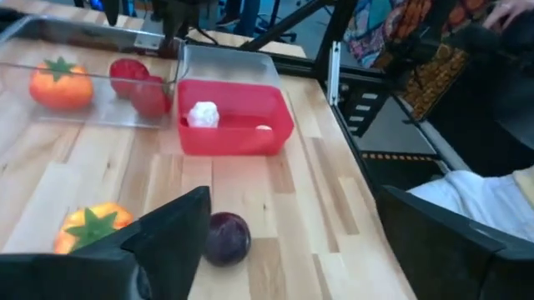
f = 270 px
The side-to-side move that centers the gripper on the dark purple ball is 2.2 inches to the left.
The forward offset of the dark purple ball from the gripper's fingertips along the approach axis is 6.2 inches.
